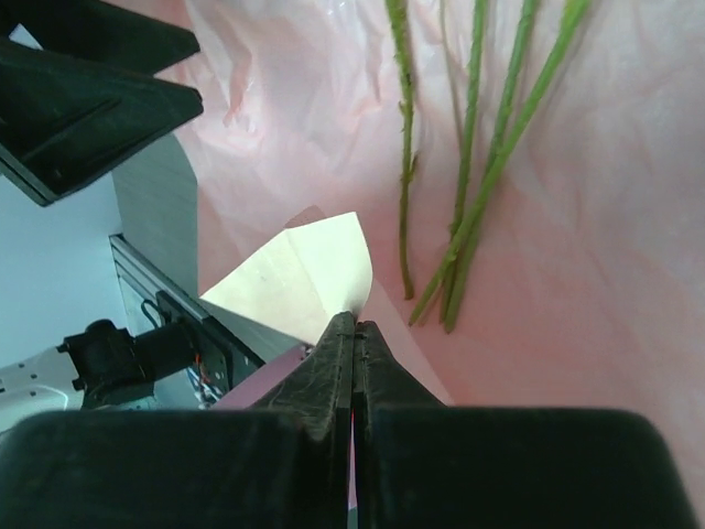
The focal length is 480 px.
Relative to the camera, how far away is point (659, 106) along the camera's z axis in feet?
0.532

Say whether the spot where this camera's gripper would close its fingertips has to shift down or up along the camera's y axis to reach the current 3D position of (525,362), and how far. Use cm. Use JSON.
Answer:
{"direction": "down", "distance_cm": 3.2}

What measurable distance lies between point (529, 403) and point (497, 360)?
2.7 cm

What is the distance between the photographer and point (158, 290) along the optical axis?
2.252ft

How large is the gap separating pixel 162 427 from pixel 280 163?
13.52 inches

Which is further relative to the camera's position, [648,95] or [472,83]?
[472,83]

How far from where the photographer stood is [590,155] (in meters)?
0.185

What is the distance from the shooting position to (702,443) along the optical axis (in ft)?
0.604

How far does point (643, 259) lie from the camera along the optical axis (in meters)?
0.182

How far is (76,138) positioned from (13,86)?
0.097 feet

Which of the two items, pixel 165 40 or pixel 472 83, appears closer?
pixel 472 83

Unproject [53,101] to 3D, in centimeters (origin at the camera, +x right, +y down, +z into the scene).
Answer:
(-13.0, -7.1, 20.9)

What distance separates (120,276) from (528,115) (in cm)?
79.9

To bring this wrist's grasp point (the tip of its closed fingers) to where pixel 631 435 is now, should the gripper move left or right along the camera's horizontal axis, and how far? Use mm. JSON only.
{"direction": "right", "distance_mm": 18}

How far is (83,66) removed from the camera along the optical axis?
0.679 feet

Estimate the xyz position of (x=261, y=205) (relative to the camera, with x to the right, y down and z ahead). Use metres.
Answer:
(-0.075, -0.049, 0.399)

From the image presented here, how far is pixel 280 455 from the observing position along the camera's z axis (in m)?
0.037

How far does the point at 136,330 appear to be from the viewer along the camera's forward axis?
2.819 feet

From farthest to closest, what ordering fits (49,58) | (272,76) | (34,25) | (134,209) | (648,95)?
(134,209) > (272,76) > (34,25) > (49,58) > (648,95)

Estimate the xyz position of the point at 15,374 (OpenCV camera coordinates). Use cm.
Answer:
(-33.9, 11.0, 48.4)

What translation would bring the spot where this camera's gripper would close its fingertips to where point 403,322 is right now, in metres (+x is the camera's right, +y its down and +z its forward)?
(0.032, 0.019, 0.154)

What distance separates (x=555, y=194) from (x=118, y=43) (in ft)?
0.842

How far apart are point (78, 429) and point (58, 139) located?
0.742ft

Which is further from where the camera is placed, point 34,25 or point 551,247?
point 34,25

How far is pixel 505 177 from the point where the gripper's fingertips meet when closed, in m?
0.112

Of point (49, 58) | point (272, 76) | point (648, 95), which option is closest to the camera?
point (648, 95)

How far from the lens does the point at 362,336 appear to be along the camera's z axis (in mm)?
117
